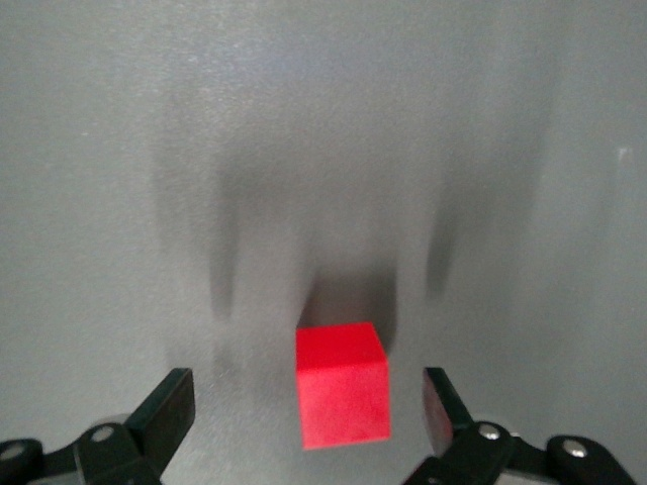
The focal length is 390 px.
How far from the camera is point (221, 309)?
0.172 metres

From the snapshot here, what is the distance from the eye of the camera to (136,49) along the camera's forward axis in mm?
144

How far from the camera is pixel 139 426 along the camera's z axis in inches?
4.49

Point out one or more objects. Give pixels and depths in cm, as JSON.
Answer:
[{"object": "red cube", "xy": [343, 382], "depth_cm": 14.7}]

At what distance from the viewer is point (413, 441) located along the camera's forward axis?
198 mm

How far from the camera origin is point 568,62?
15.7 centimetres

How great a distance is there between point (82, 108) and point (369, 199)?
117 mm

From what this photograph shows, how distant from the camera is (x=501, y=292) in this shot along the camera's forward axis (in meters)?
0.180

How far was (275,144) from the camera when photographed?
0.156 metres

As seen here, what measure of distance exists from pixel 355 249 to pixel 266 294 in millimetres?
44

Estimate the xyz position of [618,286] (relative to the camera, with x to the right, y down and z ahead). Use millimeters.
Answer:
(139, 20, 185)

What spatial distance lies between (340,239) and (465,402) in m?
0.106

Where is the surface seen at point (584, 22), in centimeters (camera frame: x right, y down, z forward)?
(10.2, -8.8, 15.4)

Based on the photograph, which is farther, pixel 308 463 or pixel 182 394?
pixel 308 463

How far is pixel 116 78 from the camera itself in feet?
0.477

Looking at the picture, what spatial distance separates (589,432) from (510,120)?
170 mm

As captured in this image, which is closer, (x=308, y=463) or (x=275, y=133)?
(x=275, y=133)

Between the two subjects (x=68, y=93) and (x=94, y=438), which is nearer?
(x=94, y=438)
